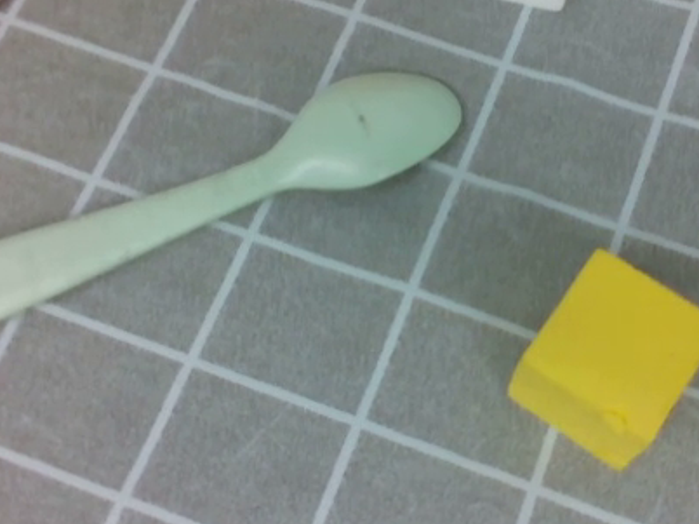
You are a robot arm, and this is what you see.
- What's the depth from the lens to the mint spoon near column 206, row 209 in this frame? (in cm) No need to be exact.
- 30 centimeters.
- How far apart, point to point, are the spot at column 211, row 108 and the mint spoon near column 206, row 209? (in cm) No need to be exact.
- 4 centimeters.
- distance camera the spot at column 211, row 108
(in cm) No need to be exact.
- 31 centimeters.
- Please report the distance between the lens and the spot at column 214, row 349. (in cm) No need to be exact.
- 29 centimeters.
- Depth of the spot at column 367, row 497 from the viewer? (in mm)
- 269 millimeters.
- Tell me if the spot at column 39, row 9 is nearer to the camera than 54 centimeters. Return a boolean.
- True
